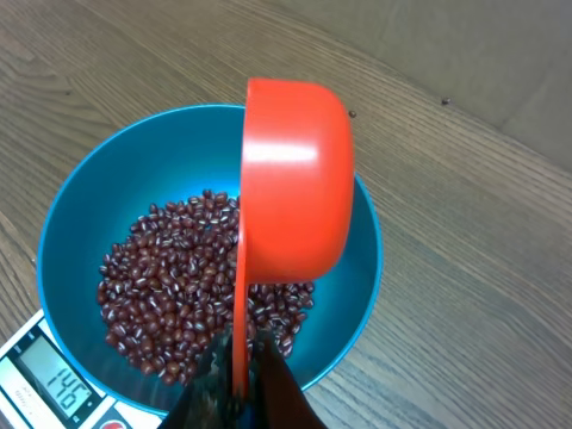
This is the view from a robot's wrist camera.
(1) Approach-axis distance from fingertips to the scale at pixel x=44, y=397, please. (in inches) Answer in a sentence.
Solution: Depth-wise, along the approach, the scale at pixel x=44, y=397 lies in front of the fingers by 4 in.
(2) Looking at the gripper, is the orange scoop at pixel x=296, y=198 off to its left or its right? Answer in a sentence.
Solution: For alignment with the orange scoop at pixel x=296, y=198, the direction of travel is right.
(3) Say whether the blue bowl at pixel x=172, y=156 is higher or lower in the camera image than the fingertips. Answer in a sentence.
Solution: In the camera image, the blue bowl at pixel x=172, y=156 appears higher than the fingertips.
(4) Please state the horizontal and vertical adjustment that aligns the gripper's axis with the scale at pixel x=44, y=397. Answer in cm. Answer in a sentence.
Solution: In the tool frame, pointing the fingers straight at the scale at pixel x=44, y=397 calls for a shift of 12 cm to the left and 13 cm down.
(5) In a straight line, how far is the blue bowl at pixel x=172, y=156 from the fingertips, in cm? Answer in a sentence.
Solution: The gap between the jaw tips and the blue bowl at pixel x=172, y=156 is about 18 cm.
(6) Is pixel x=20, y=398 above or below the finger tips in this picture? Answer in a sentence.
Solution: Pixel x=20, y=398 appears below the finger tips in the picture.
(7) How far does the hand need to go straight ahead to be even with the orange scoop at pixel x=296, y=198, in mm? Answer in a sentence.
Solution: For the fingertips to be even with the orange scoop at pixel x=296, y=198, the arm must advance 16 mm.
